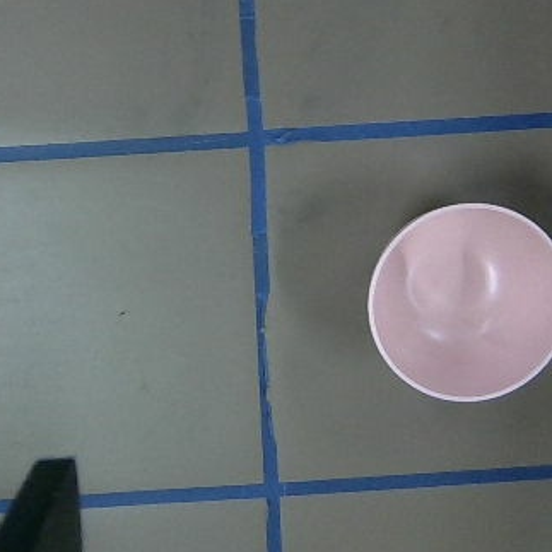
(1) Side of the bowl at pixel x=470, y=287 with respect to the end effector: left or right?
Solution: right
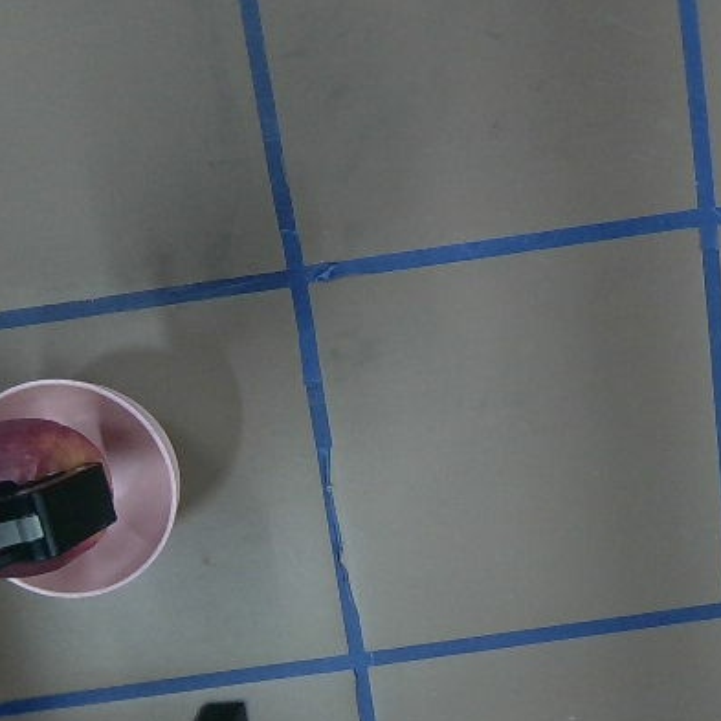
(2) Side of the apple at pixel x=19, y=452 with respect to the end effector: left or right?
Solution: left
